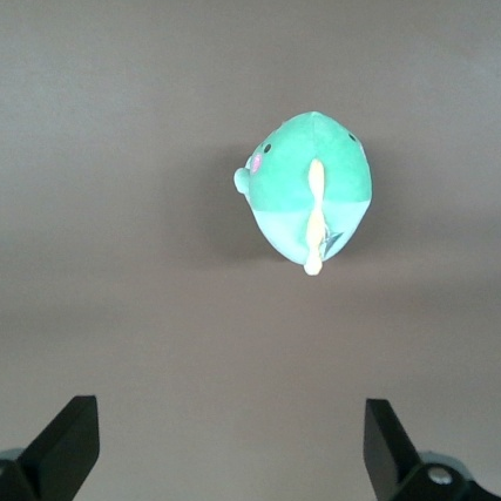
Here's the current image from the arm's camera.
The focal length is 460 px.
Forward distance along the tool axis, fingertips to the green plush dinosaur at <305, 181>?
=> Approximately 7.6 in
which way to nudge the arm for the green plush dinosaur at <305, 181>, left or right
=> Right
